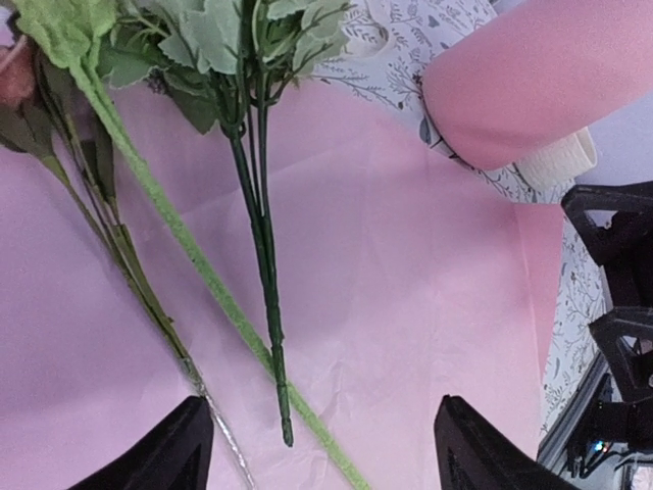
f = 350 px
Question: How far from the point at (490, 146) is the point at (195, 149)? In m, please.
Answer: 0.230

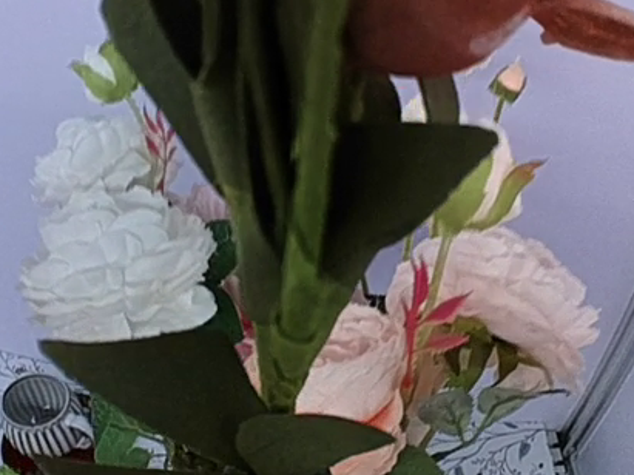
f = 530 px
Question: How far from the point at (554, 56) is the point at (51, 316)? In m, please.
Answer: 0.423

